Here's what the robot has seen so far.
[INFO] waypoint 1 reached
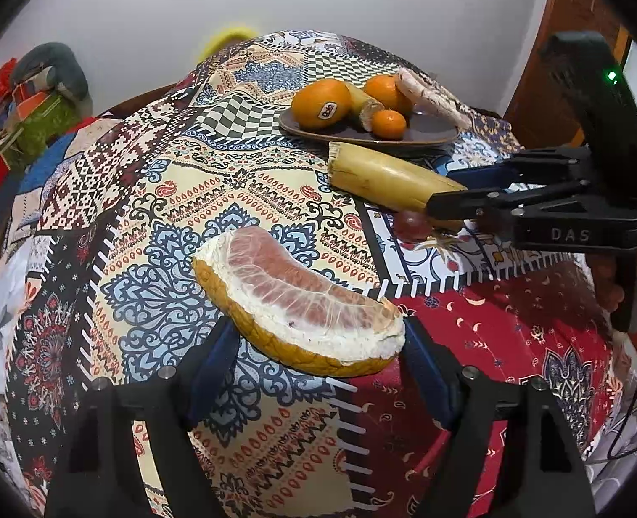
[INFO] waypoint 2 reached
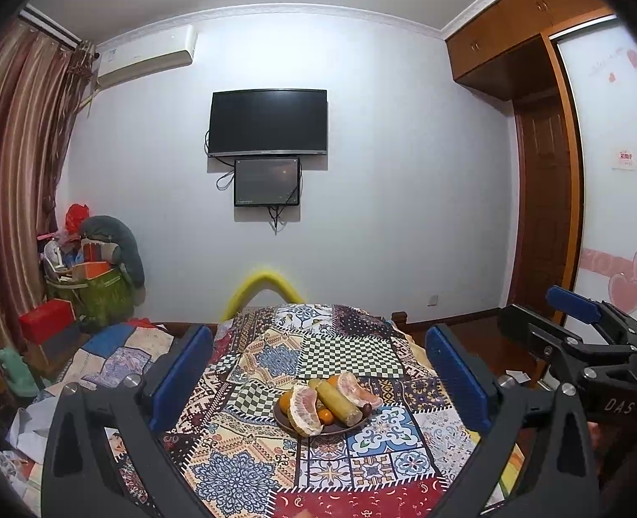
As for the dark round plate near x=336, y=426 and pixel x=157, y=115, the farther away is pixel x=157, y=115.
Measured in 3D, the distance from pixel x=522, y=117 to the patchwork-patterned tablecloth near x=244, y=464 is 264.0 centimetres.
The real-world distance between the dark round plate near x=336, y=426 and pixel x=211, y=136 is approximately 153.6 centimetres.
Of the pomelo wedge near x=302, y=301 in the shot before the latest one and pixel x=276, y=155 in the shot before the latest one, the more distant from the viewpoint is pixel x=276, y=155 in the shot before the latest one.
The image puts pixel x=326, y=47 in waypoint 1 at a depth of 41.2 centimetres.
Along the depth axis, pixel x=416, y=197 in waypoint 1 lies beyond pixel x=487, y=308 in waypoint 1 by 3.2 centimetres.
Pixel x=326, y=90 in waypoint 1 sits 20.6 centimetres from the camera.
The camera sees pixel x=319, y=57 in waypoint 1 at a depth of 39.3 centimetres.
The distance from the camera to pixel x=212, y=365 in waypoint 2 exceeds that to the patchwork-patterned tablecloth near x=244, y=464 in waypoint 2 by 32.4 centimetres.
